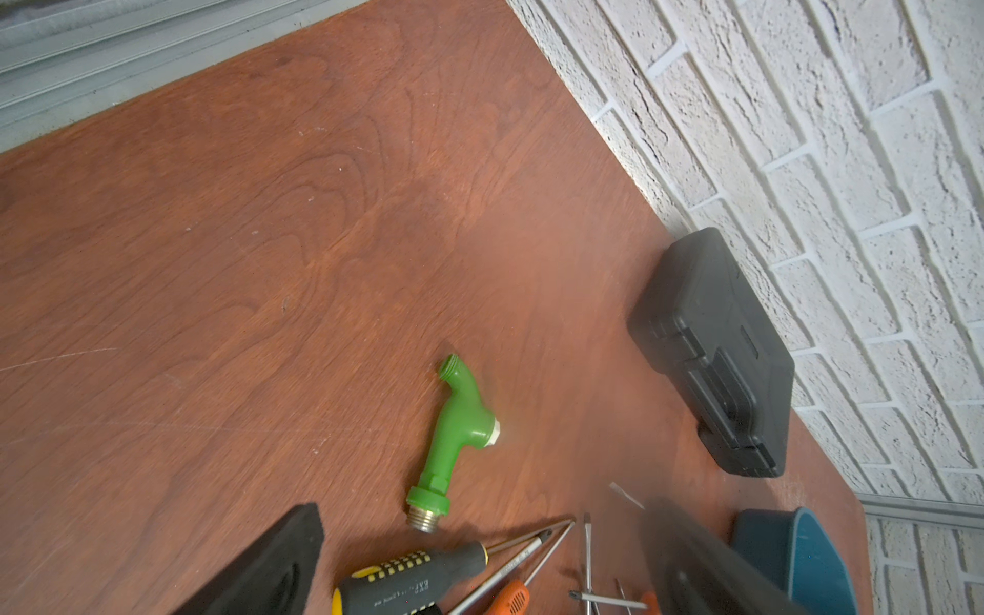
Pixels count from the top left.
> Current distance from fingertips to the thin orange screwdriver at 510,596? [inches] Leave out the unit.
7.5
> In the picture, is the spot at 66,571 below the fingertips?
yes
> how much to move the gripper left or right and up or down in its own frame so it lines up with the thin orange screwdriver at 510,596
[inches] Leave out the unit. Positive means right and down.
[0.7, 7.0]
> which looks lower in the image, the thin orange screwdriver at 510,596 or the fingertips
the thin orange screwdriver at 510,596
